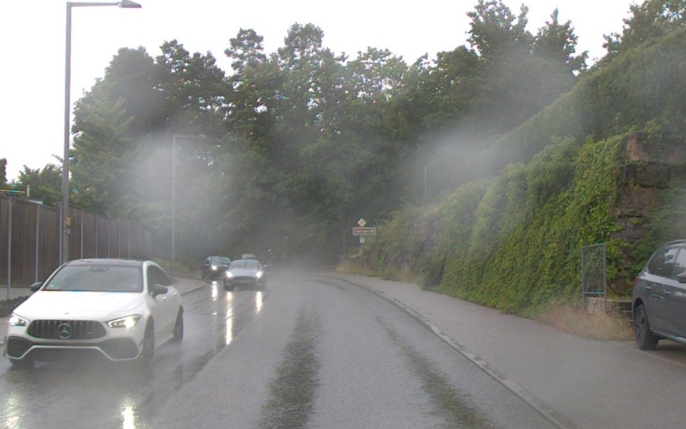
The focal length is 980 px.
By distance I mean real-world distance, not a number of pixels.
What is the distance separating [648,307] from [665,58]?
7.14 m

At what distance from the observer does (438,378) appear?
12132 mm

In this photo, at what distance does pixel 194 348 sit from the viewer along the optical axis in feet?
49.8

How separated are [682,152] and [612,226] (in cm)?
193

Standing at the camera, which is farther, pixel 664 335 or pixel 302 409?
pixel 664 335

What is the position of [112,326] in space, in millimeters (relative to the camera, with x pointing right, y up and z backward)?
(-3205, -1489, -13690)

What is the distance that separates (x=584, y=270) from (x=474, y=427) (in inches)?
429

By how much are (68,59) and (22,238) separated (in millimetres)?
5623

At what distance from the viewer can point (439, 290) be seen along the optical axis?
3385 cm

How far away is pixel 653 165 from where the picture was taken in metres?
18.7

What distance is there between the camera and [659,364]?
1239 centimetres

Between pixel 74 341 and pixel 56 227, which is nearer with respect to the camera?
pixel 74 341

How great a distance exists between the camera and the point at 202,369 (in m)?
13.3

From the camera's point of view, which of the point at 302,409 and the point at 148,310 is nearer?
the point at 302,409

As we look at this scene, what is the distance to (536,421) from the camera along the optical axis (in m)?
9.04

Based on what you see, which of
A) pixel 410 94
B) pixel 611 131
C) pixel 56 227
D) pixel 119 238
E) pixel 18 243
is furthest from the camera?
pixel 410 94

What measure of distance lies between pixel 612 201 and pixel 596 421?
1071 centimetres

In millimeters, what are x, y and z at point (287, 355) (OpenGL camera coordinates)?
(-856, -2062, -15023)

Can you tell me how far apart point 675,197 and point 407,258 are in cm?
3156

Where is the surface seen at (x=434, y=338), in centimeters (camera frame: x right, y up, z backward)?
(168, -216, -1782)

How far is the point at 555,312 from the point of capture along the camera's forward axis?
19456 millimetres

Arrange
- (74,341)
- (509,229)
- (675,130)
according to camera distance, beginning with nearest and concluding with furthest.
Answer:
(74,341), (675,130), (509,229)

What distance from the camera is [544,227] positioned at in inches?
872
